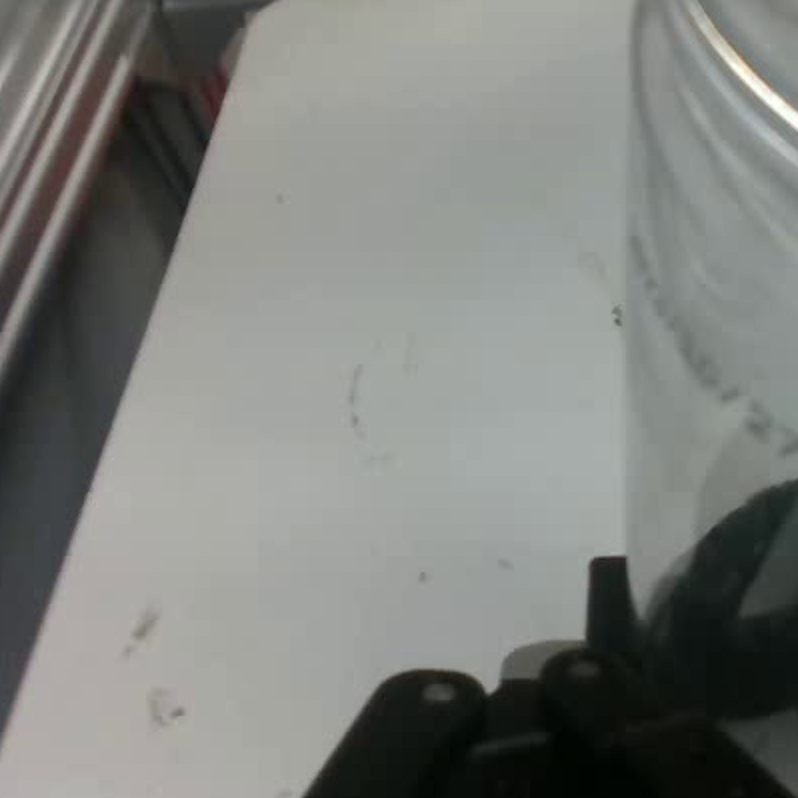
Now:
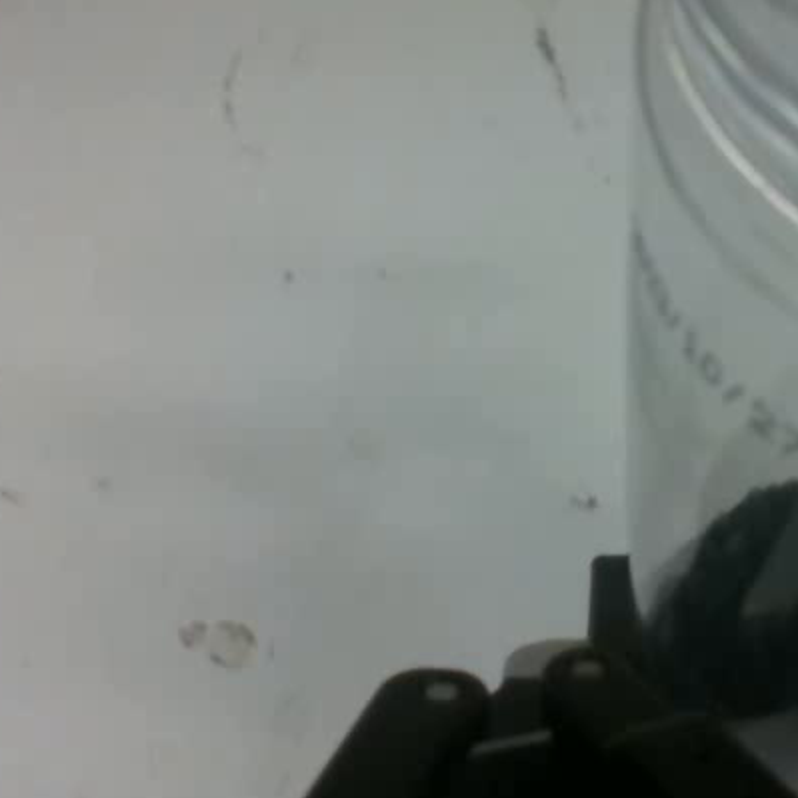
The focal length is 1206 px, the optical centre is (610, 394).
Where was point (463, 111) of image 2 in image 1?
[558, 397]
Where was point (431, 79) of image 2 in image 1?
[527, 370]
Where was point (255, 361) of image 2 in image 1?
[403, 662]
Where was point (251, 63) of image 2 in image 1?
[370, 375]
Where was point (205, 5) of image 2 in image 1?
[326, 325]
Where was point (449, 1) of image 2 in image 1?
[534, 293]
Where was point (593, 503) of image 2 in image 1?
hidden
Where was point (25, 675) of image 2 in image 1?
out of view
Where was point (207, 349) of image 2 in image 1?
[361, 655]
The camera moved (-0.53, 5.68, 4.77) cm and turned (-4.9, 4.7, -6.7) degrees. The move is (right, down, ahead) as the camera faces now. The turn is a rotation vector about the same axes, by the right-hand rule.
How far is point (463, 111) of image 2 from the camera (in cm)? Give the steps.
In image 1: (558, 397)
Lens distortion: small
Corrected for the turn = (558, 397) rotated by (4.9, -4.7, 6.7) degrees = (464, 281)
Disparity in y = 281 - 111 = 170 px
Pixels from centre = 281 - 394 = -113 px
Depth = (focal length * move down - pixels from centre * move ahead) / disparity = (1206 * 5.68 - (-113) * 4.77) / 170 = (6850.08 - (-539.01)) / 170 = 7389.09 / 170 = 43.5 cm
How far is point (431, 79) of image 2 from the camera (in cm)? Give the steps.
In image 1: (527, 370)
Lens distortion: small
Corrected for the turn = (527, 370) rotated by (4.9, -4.7, 6.7) degrees = (436, 250)
Disparity in y = 250 - 79 = 171 px
Pixels from centre = 250 - 394 = -144 px
Depth = (focal length * move down - pixels from centre * move ahead) / disparity = (1206 * 5.68 - (-144) * 4.77) / 171 = (6850.08 - (-686.88)) / 171 = 7536.96 / 171 = 44.1 cm
